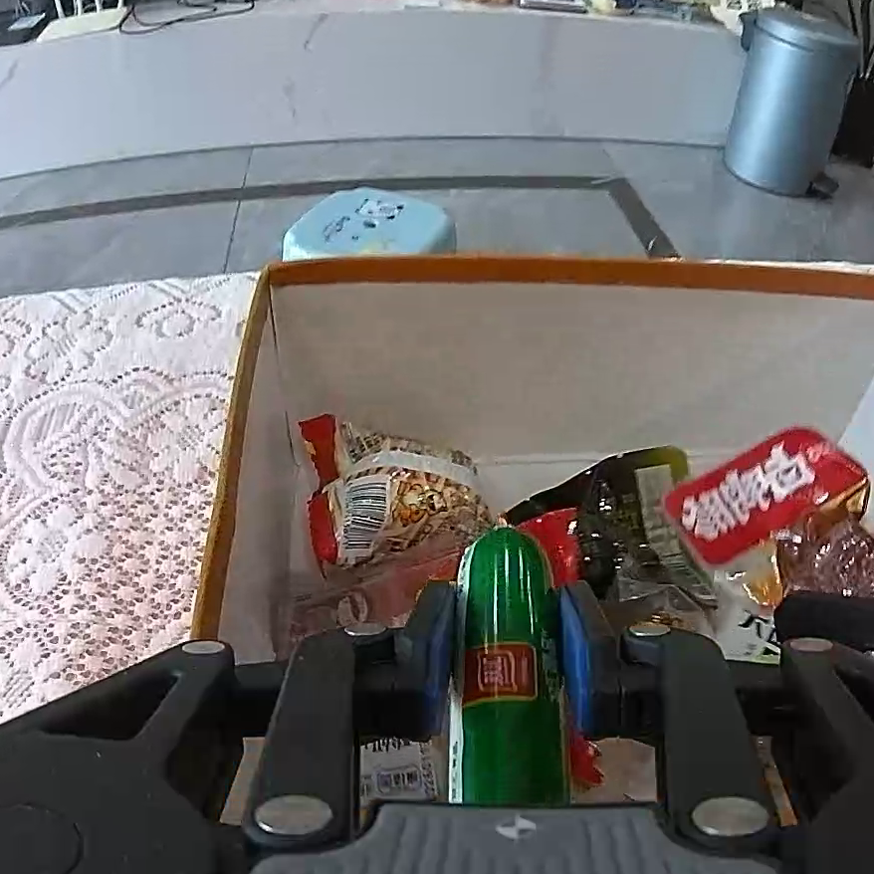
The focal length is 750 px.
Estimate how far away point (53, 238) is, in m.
1.183
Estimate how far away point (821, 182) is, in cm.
153.9
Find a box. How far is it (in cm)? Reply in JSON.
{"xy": [547, 366], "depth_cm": 31.3}
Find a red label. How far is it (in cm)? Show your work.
Position in the image: (498, 672)
Edges: (464, 676), (536, 671)
Span in pixels = sqrt((536 - 464)^2 + (676 - 671)^2) = 72 px
True span ≈ 1.3 cm
Depth = focal length * true span / span in pixels = 750 * 1.3 / 72 = 13.5 cm
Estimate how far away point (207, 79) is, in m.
1.318
